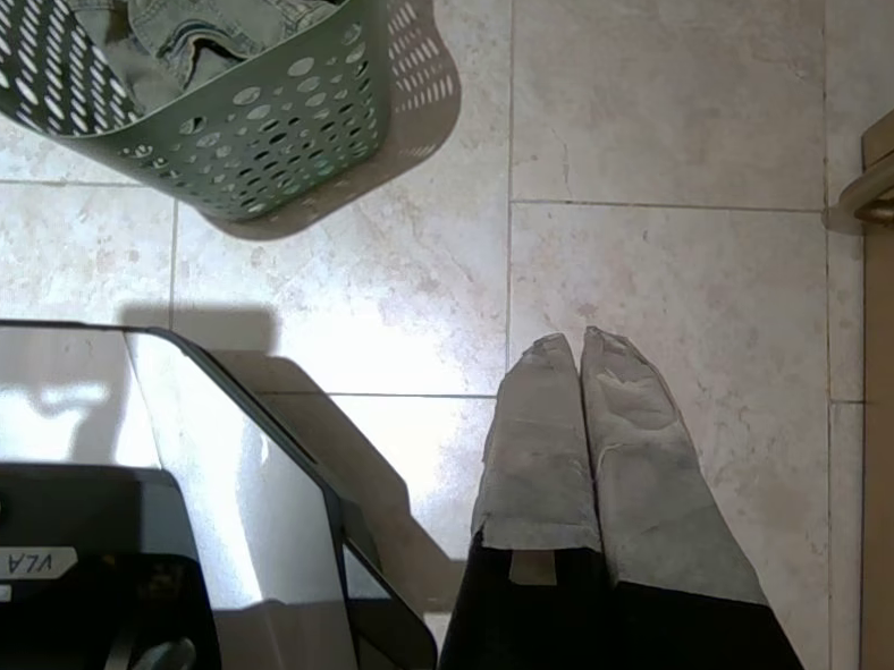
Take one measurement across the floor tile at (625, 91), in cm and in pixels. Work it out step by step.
Physical span: about 32.0 cm
Edge pixels: (515, 91), (821, 91)
Span in pixels = 821 - 515 = 306 px
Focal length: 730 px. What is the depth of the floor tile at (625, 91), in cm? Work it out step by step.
Distance from the camera = focal length * physical span / span in pixels = 730 * 32.0 / 306 = 76.3 cm
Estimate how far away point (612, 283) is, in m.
0.737
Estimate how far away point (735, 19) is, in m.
0.753
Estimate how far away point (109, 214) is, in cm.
71.5
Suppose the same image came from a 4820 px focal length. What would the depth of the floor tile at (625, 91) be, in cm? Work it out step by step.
Distance from the camera = focal length * physical span / span in pixels = 4820 * 32.0 / 306 = 504.1 cm
